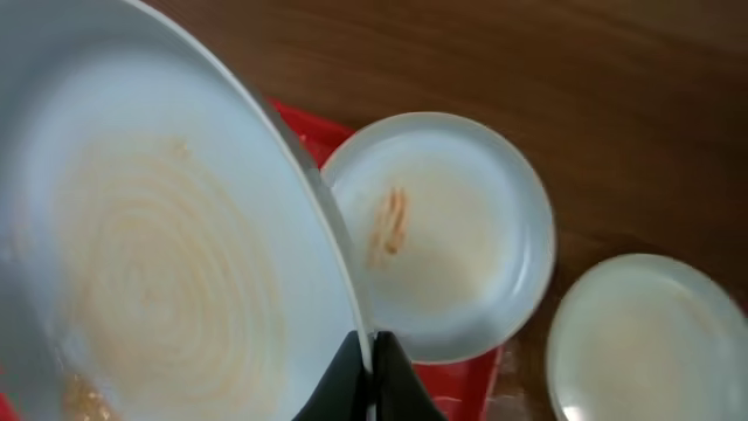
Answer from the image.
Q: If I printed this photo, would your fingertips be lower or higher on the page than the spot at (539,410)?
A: The fingertips are higher in the photo.
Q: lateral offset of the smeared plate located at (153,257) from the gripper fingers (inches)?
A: 2.9 inches left or so.
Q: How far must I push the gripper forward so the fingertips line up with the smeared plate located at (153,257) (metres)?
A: It's 0.036 metres.
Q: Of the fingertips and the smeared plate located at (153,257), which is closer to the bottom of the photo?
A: The fingertips are nearer the bottom of the photo than the smeared plate located at (153,257).
